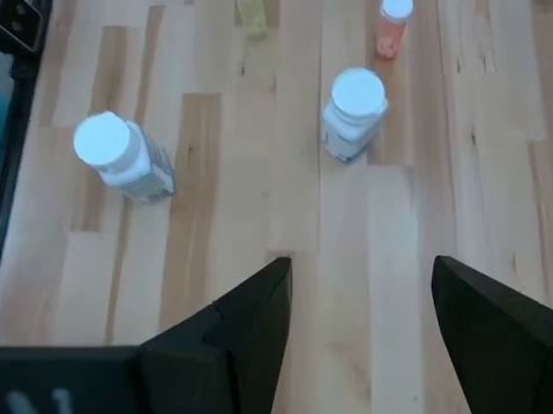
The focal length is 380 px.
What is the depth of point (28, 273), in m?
0.319
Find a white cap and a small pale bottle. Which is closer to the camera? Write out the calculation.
White cap: pixel (105, 138), depth ~ 26.1 cm
Small pale bottle: pixel (391, 29), depth ~ 33.1 cm
Depths: 26.1 < 33.1
Closer to the camera: white cap
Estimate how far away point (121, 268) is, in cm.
32.1
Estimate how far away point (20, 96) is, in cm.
35.4
